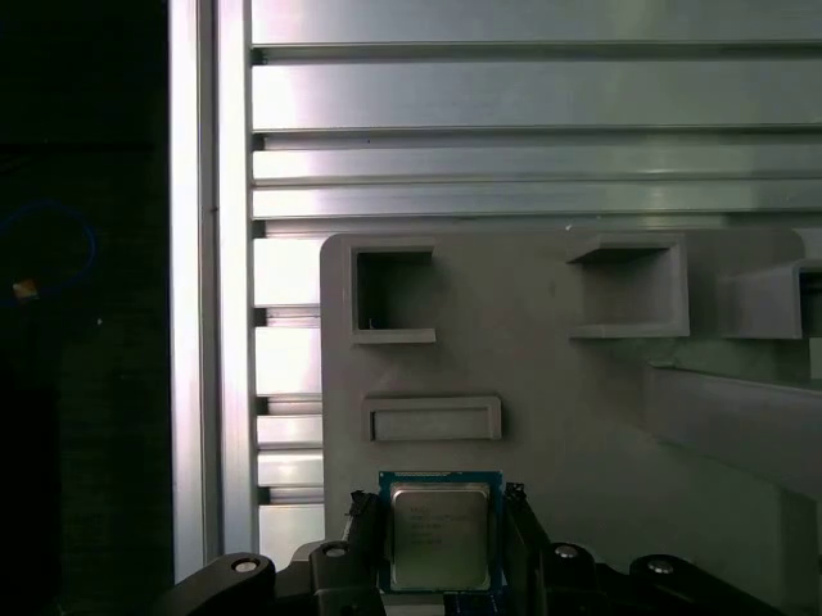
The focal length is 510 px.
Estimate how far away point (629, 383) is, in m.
0.22
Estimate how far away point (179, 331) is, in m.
0.23
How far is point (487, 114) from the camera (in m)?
0.23
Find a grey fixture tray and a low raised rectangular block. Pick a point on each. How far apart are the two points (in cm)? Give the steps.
Grey fixture tray: pixel (565, 399), depth ≈ 22.3 cm
Low raised rectangular block: pixel (433, 419), depth ≈ 21.2 cm
Difference across the image ≈ 5.9 cm
Depth difference = 22.3 - 21.2 = 1.1 cm
Distance = sqrt(difference across the image^2 + depth difference^2) = sqrt(5.9^2 + 1.1^2) = 6.0 cm
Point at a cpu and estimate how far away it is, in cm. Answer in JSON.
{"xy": [437, 537], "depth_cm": 14.8}
